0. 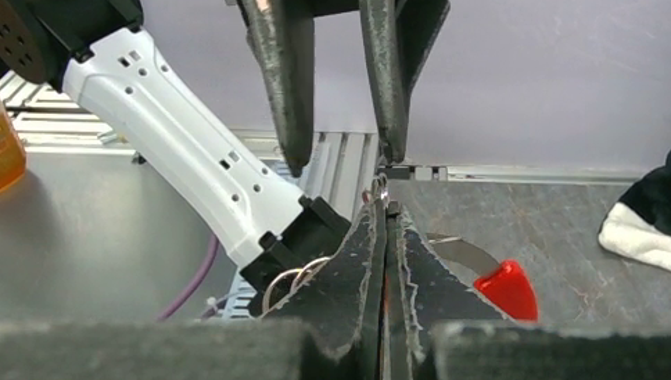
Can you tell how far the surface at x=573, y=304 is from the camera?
approx. 567 mm

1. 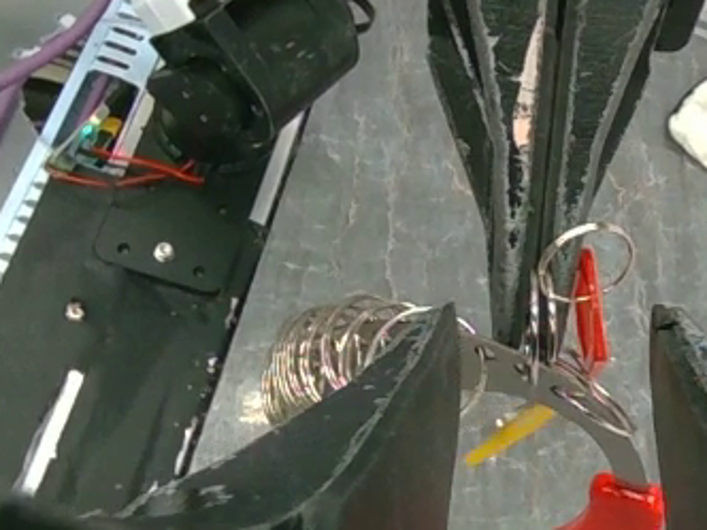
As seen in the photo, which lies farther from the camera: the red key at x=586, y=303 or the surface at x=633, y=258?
the surface at x=633, y=258

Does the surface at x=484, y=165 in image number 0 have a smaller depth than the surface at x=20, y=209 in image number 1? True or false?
false

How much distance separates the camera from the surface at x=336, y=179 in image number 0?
approx. 729 mm

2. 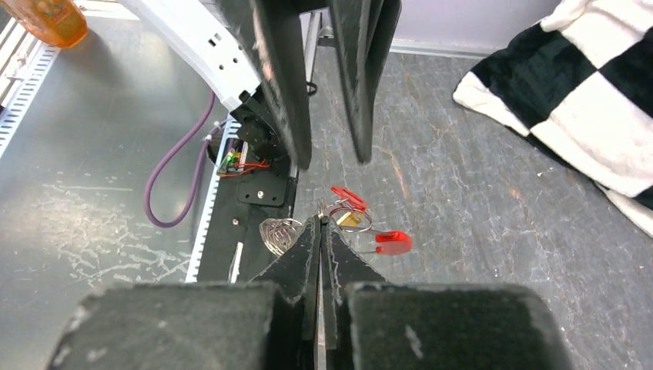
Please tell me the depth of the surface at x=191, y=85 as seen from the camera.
approx. 577 mm

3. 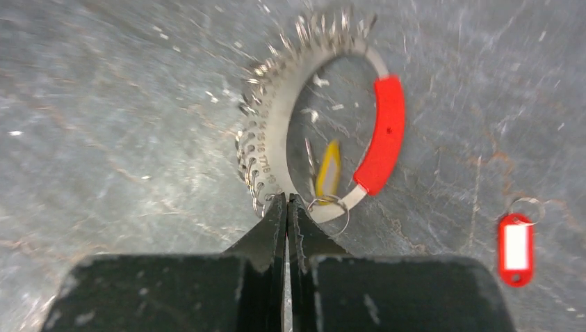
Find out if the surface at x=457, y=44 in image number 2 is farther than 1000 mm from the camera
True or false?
false

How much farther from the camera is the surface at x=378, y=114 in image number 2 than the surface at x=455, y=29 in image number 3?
352 mm

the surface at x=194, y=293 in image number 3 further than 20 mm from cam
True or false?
true

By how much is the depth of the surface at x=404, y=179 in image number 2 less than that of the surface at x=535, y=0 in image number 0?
126 mm

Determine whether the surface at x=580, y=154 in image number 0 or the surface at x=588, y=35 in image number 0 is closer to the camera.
the surface at x=588, y=35 in image number 0

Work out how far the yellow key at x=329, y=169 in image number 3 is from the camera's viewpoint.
approx. 206 mm

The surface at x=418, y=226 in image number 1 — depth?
approx. 583 mm

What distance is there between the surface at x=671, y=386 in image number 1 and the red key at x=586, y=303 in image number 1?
approx. 65 mm

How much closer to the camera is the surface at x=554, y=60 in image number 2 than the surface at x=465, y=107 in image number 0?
258 mm

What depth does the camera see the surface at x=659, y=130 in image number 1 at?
approx. 652 mm

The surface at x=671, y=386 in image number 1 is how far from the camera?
approx. 110 mm

